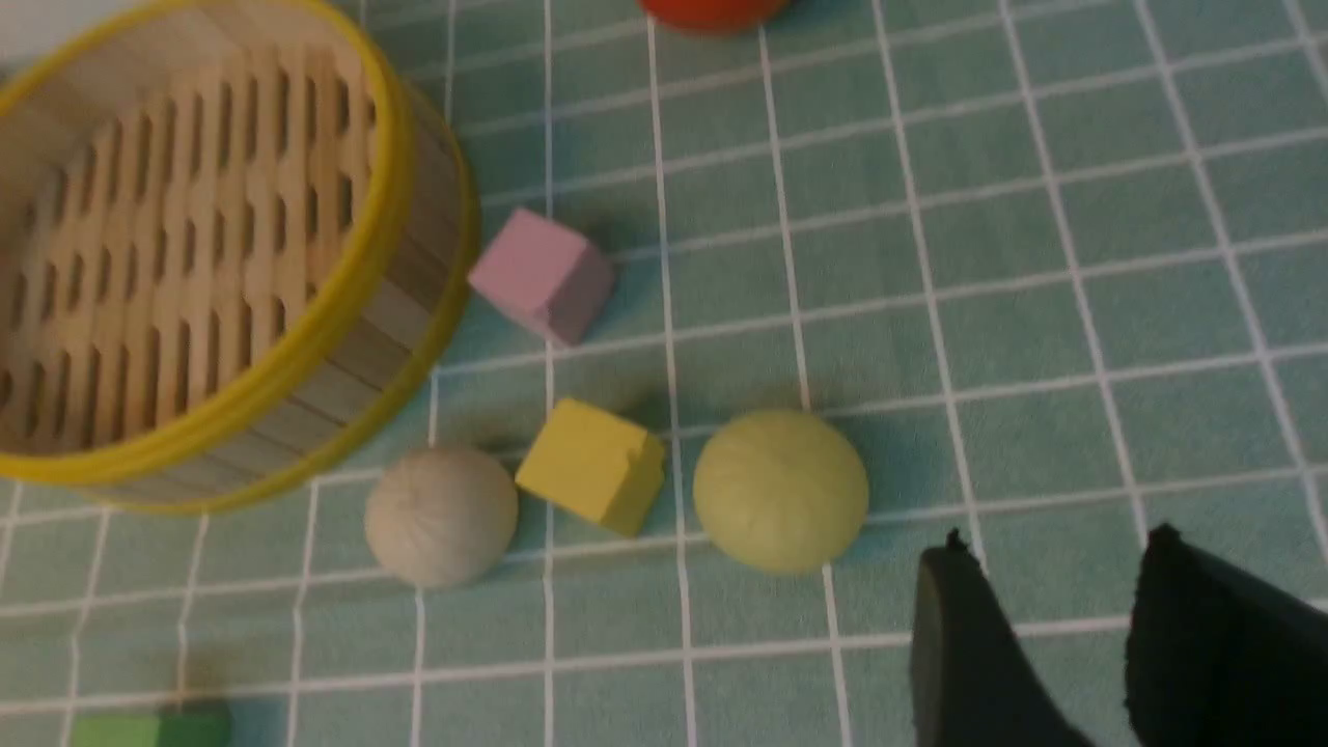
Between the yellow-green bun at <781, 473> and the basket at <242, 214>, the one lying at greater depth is the basket.
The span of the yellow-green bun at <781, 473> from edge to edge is 5cm.
